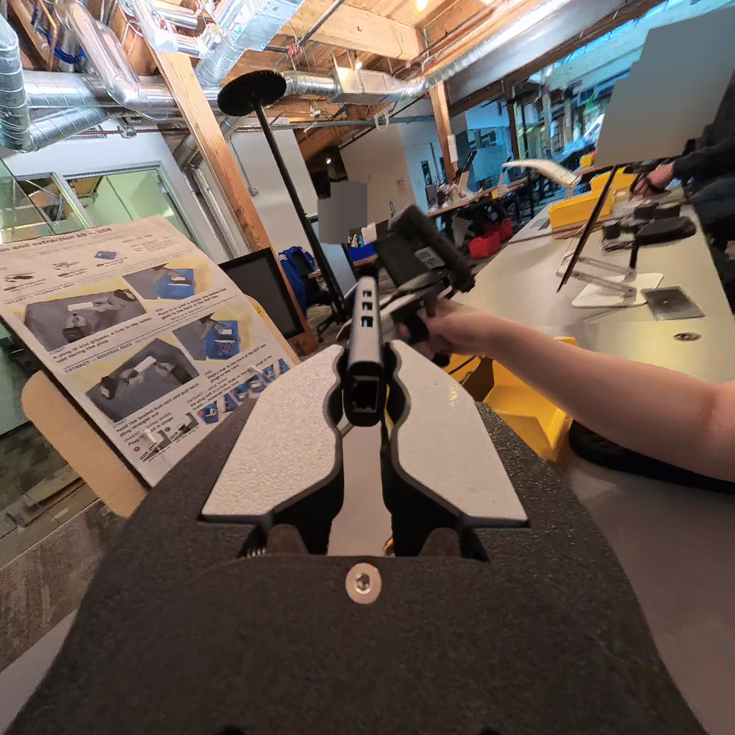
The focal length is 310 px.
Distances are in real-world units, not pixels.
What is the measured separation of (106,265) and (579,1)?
6607mm

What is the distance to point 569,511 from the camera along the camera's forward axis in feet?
0.213

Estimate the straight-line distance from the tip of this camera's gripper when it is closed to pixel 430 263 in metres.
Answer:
0.270

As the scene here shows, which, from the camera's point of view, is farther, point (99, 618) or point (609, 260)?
point (609, 260)

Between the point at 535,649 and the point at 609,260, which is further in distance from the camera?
the point at 609,260

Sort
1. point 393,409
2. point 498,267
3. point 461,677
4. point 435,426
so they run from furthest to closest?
point 498,267, point 393,409, point 435,426, point 461,677

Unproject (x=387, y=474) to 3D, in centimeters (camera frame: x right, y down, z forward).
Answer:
(0.5, 2.8, 7.9)

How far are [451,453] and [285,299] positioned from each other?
3.584ft

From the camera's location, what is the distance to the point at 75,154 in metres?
2.955

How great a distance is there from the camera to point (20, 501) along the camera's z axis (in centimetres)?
258.9

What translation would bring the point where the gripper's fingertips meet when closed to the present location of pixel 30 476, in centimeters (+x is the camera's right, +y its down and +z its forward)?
(-343.8, 111.8, 299.8)

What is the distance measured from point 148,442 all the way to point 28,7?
4152mm

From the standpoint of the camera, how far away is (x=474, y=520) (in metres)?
0.063

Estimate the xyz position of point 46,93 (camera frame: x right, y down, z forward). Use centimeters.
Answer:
(-239.6, -204.2, 229.9)

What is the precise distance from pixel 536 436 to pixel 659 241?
120.8 centimetres

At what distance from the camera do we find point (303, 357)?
3509mm

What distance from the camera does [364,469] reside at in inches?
21.18

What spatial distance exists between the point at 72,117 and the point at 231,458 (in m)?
4.043

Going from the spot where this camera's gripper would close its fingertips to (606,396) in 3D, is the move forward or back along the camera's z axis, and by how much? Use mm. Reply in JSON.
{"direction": "forward", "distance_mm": 185}

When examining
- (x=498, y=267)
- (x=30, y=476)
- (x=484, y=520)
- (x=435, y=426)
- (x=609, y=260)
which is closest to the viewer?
(x=484, y=520)

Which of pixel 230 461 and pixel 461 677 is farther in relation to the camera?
pixel 230 461

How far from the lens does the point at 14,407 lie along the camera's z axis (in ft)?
16.242

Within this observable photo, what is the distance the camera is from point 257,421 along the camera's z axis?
0.281 ft

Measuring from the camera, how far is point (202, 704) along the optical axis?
3.8 centimetres

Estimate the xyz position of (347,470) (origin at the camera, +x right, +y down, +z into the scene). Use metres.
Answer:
(-0.035, 0.183, 0.549)

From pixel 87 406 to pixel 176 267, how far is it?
10.16 inches

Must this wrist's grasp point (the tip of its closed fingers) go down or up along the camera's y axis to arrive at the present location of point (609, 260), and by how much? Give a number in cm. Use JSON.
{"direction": "up", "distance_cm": 37.5}
